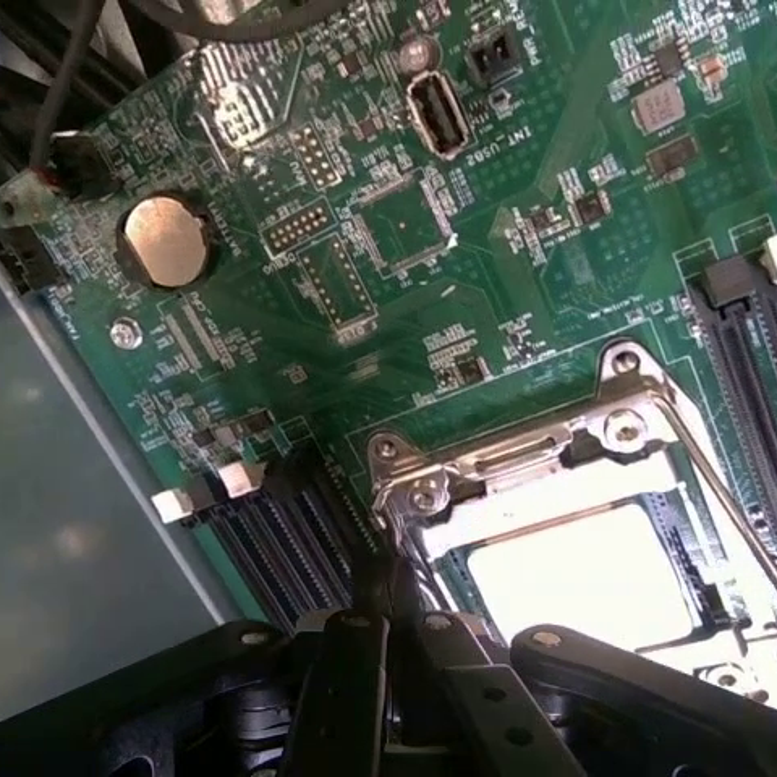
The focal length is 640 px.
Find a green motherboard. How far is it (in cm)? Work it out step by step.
Location: (452, 195)
Edge pixels: (50, 253), (750, 253)
Apparent size = 750 - 50 = 700 px
Physical size ≈ 15.1 cm
Depth = focal length × physical size / apparent size = 640 × 15.1 / 700 = 13.8 cm
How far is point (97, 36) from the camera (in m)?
0.148
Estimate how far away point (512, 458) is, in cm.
14.0
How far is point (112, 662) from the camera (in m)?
0.142
